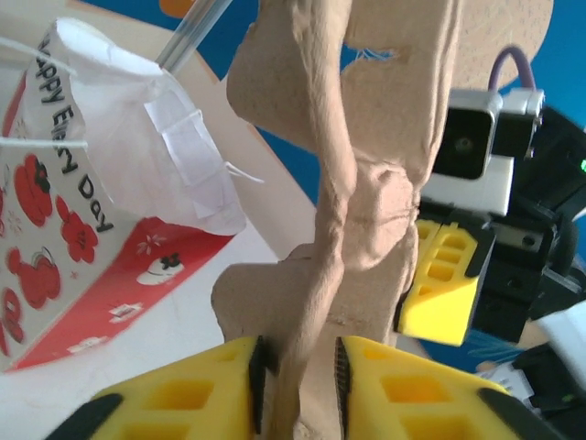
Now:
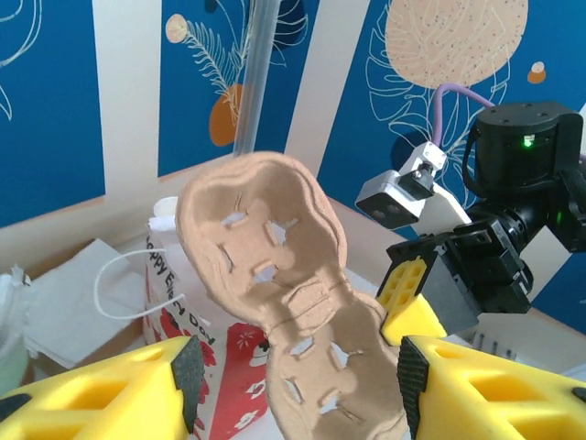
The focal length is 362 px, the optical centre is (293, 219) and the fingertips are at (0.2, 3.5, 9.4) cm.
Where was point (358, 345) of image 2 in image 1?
[346, 309]
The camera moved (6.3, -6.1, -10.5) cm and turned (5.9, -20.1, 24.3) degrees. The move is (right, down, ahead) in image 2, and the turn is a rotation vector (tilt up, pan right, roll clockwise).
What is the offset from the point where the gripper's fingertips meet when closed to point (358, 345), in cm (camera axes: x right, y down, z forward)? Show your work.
Match in image 1: (346, 309)
Lens distortion: small
Without the rotation = (346, 309) rotated by (-5.9, 20.1, -24.3) degrees = (539, 300)
Disparity in x = 539 − 358 = 181 px
Pixels from centre = 539 − 293 = 246 px
Depth = (focal length × move right − pixels from centre × move ahead) / disparity = (362 × 6.3 − 246 × (-10.5)) / 181 = (2280.6 − (-2583)) / 181 = 4863.6 / 181 = 26.9 cm
Right of the camera = (x − centre x) × depth / focal length = (358 − 293) × 26.9 / 362 = 4.8 cm
Down from the camera = (y − centre y) × depth / focal length = (345 − 219) × 26.9 / 362 = 9.4 cm
Offset = (right, down, depth) − fingertips = (4.8, 9.4, 26.9) − (0.2, 3.5, 9.4) = (4.6, 5.9, 17.5) cm
Would the fingertips close on that exact spot? no
